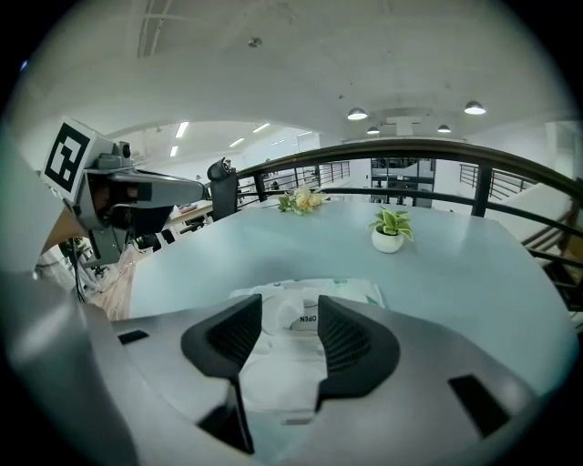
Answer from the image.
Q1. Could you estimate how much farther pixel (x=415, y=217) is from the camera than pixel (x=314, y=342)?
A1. I'd say 249 mm.

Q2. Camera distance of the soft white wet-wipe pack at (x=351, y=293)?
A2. The depth is 137 mm.

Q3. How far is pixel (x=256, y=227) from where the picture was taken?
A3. Roughly 471 mm.

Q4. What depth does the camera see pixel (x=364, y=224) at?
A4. Roughly 364 mm from the viewpoint.

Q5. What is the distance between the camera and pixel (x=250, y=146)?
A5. That's 5615 mm.

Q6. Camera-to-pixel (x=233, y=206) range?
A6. Roughly 1087 mm from the viewpoint.

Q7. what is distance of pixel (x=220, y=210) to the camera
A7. Estimated at 1208 mm.

